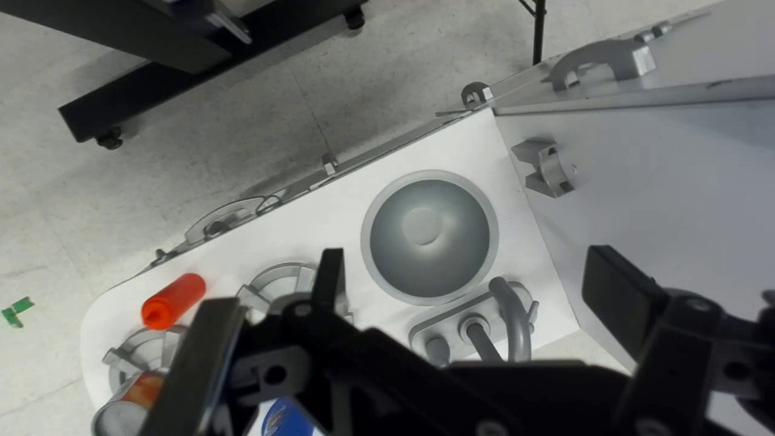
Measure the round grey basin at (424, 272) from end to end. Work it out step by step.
Real size ≈ 16.6 cm
Endpoints: (380, 287), (479, 189)
Apparent size = √((479 − 380)² + (287 − 189)²) = 139 px
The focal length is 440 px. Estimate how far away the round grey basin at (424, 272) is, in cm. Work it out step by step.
Depth = focal length × real size ÷ apparent size = 440 × 16.6 ÷ 139 = 52.5 cm
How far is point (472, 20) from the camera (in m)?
0.91
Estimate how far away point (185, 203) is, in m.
0.97
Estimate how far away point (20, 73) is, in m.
0.90
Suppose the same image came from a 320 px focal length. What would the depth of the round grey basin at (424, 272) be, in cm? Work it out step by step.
Depth = focal length × real size ÷ apparent size = 320 × 16.6 ÷ 139 = 38.2 cm
